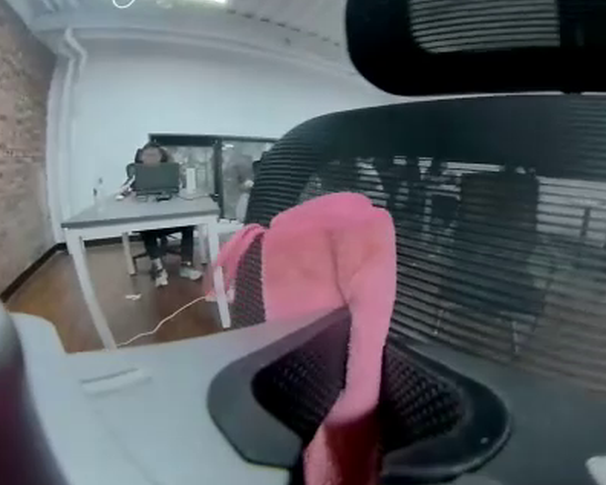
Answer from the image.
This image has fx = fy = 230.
distance from camera to point (328, 6)?
A: 86 cm
B: 40 cm
C: 181 cm
Answer:
C
I need to know which of point (237, 150) and the cloth seen at (334, 288) is farther from the camera.
A: the cloth seen at (334, 288)
B: point (237, 150)
Answer:
B
Work out how far point (172, 123) is from the camera's viewpoint.
A: 262 cm
B: 573 cm
Answer:
A
